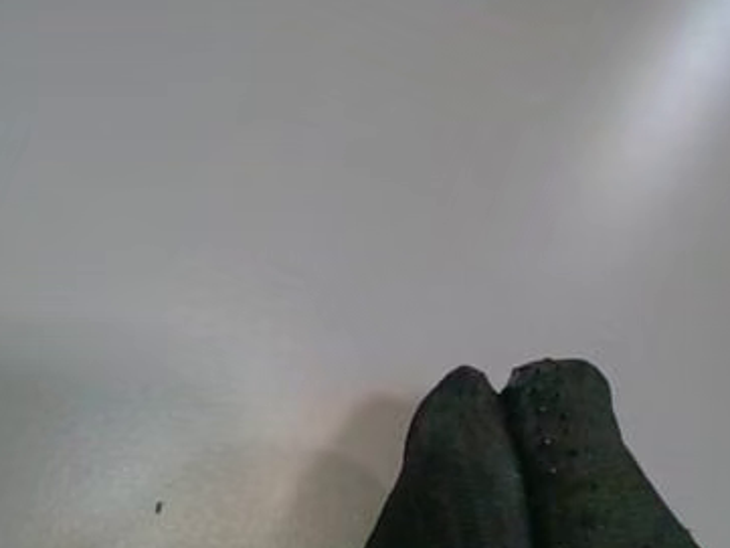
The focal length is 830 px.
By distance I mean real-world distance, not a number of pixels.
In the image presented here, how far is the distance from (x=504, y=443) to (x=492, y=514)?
0.013m

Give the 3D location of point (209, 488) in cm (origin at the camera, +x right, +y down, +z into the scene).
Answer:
(-2.0, 2.8, 10.5)

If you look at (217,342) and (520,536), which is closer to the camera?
(520,536)

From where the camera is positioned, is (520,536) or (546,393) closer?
(520,536)

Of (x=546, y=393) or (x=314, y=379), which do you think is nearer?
(x=546, y=393)

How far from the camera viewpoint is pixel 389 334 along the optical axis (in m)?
0.135

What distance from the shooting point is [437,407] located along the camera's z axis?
0.299ft

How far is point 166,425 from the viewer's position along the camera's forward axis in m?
0.110

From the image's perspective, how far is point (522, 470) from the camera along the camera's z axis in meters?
0.072

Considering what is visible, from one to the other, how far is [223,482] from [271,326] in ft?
0.098

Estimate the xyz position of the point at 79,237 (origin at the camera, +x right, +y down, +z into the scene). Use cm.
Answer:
(-4.4, -0.5, 13.2)

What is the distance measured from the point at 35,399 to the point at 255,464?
0.029m

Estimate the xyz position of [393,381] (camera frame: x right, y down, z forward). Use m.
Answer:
(0.004, 0.017, 0.128)

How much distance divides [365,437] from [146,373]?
0.032 meters

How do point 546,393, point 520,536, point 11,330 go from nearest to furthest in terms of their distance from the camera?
1. point 520,536
2. point 546,393
3. point 11,330

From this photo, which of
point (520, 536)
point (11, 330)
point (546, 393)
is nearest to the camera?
point (520, 536)

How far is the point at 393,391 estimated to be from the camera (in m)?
0.126

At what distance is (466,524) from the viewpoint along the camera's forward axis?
0.209 ft

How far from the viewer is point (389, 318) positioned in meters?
0.138

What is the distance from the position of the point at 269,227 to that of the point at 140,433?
1.99 inches

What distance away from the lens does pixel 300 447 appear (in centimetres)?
11.3

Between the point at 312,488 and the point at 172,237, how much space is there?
0.167ft

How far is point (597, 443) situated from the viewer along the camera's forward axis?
0.072 metres
